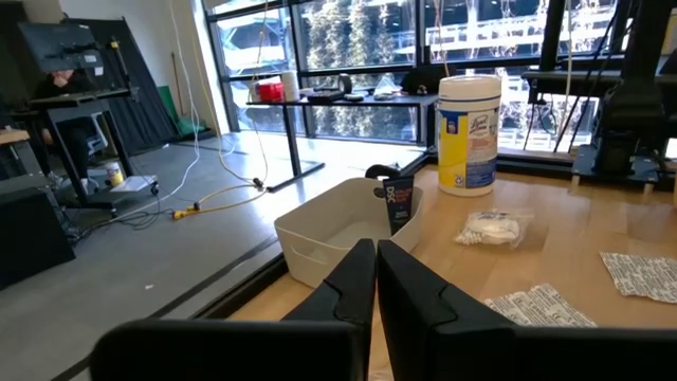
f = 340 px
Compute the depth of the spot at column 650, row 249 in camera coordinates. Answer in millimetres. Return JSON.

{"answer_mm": 449}

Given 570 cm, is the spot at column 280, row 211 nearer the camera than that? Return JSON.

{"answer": true}

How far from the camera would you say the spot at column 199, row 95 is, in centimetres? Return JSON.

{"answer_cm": 480}

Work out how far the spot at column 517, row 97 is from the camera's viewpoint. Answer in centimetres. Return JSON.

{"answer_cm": 297}

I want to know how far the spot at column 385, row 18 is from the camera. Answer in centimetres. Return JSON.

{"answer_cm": 332}

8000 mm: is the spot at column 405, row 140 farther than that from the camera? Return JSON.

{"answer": false}

